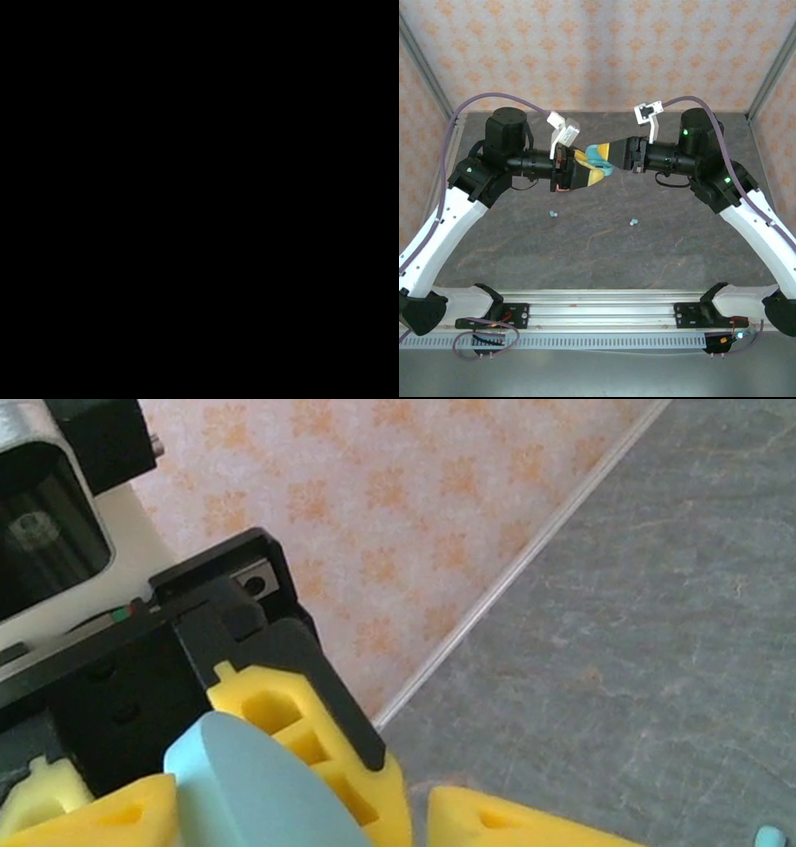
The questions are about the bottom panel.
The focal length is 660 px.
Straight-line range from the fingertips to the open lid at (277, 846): 1.4 centimetres.
